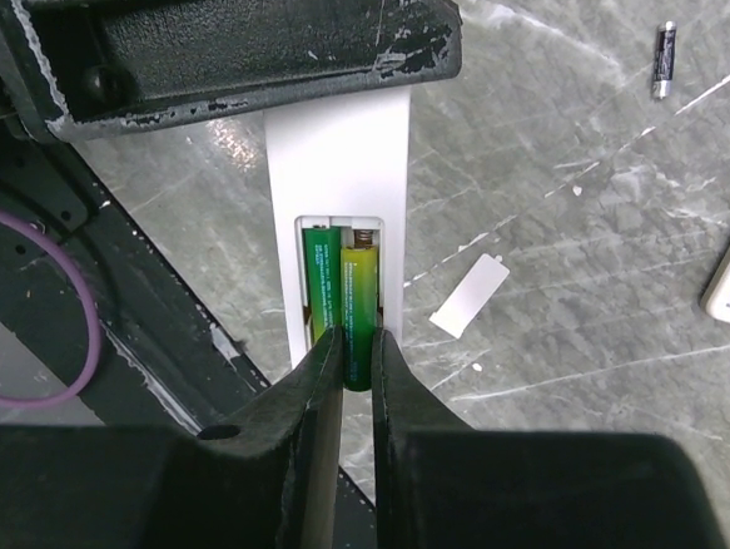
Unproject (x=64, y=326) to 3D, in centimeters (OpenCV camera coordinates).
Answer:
(-20.9, 3.6, 34.4)

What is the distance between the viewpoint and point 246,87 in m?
0.103

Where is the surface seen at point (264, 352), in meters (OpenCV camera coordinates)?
(-0.072, 0.057, 0.358)

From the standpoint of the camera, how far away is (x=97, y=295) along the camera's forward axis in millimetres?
341

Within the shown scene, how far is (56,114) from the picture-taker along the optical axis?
0.306 ft

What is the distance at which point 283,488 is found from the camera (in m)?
0.075

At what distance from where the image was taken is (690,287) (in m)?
0.347

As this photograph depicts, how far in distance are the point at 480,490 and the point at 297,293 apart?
113 millimetres

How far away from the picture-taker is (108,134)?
0.316 feet

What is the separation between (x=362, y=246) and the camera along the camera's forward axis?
13.8 cm

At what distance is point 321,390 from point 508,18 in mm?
277

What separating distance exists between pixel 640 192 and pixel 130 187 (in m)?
0.336

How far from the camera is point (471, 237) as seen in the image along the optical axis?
0.334 m

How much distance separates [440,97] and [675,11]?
0.491ft

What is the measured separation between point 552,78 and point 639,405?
255mm

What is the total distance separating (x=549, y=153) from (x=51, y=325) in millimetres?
357

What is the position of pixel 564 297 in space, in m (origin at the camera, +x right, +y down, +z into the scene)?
(0.142, 0.016, 0.348)

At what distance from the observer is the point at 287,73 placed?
0.103 meters

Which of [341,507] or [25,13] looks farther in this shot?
[341,507]

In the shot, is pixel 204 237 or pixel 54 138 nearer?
pixel 54 138

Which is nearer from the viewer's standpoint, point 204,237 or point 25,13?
point 25,13

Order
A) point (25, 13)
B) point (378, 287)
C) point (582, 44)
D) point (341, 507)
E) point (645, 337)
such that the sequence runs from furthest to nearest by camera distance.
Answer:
point (341, 507)
point (645, 337)
point (582, 44)
point (378, 287)
point (25, 13)

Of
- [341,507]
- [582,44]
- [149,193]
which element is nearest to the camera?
[582,44]
